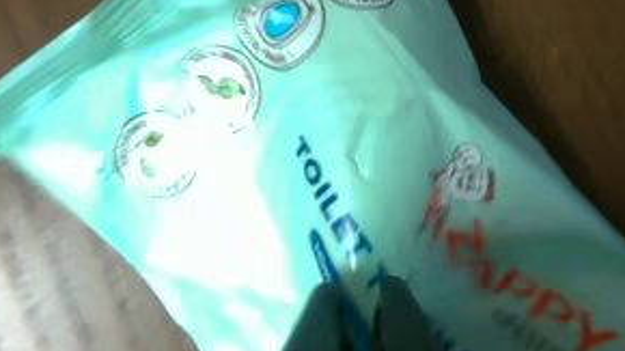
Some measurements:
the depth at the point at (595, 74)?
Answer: 5.3in
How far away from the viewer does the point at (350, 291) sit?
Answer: 4.0in
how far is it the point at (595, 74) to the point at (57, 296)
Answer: 4.4in
